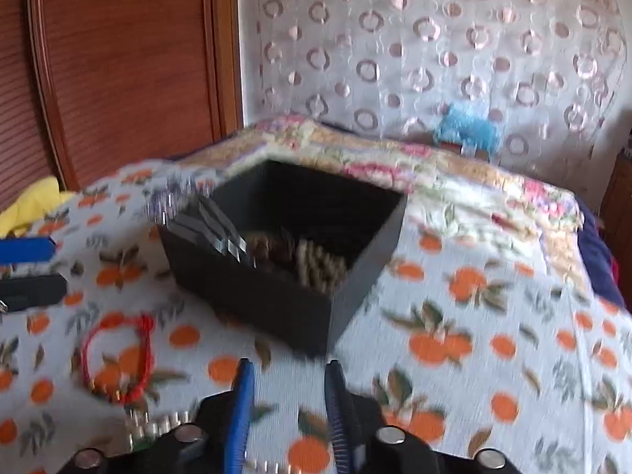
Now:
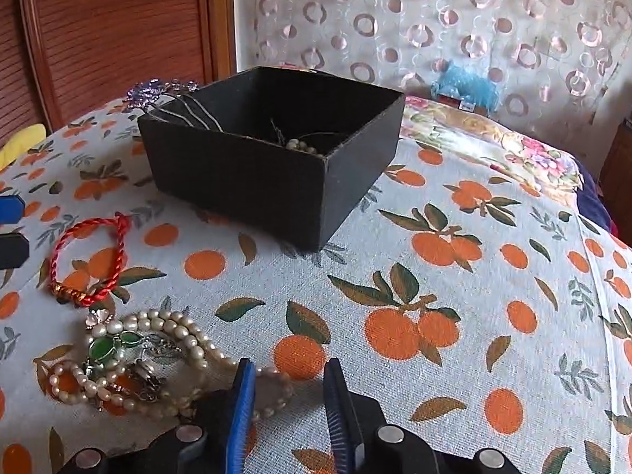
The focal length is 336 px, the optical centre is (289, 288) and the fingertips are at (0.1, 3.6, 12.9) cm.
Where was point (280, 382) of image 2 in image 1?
out of view
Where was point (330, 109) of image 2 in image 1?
[335, 206]
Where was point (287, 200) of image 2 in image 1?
[298, 320]
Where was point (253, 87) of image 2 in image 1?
[263, 181]
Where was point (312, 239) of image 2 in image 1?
[320, 348]
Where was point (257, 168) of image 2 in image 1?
[271, 293]
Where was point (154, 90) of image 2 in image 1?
[172, 198]
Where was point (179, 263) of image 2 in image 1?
[202, 367]
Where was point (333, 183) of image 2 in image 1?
[339, 306]
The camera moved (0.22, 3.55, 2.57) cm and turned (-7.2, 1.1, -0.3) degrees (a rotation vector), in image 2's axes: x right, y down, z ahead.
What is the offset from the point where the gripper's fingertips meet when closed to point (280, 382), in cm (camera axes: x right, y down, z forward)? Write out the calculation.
Match in image 1: out of view, so can't triangulate
Estimated depth ≈ 12.9 cm
Right of the camera = (x - centre x) · depth / focal length = (280 - 289) · 12.9 / 336 = -0.3 cm
Down from the camera = (y - centre y) · depth / focal length = (382 - 288) · 12.9 / 336 = 3.6 cm
Offset = (right, down, depth) - fingertips = (-0.3, 3.6, 12.9) - (0.1, 3.6, 12.9) = (-0.4, 0.0, 0.0) cm
Between the fingers? yes
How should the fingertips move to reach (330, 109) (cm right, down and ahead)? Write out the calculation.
Match in image 1: (335, 206)
Lens distortion: too large to triangulate
Estimated depth ≈ 22.6 cm
Right of the camera ≈ 3.1 cm
Down from the camera ≈ -13.5 cm
Offset = (right, down, depth) - fingertips = (3.1, -13.5, 22.6) - (0.1, 3.6, 12.9) = (3.0, -17.1, 9.7) cm
Between the fingers? no
